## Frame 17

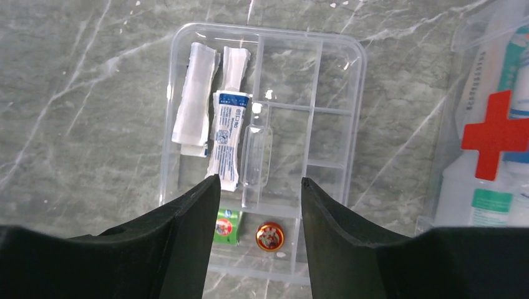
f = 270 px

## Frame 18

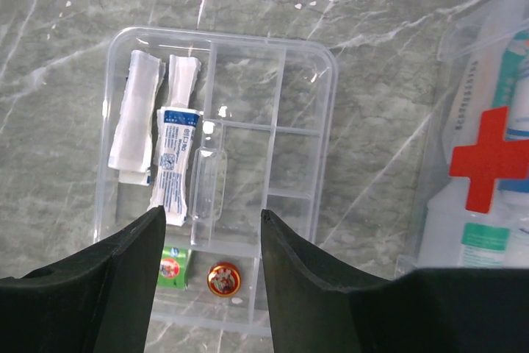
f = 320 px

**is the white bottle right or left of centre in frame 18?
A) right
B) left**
A

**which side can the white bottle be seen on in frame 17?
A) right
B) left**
A

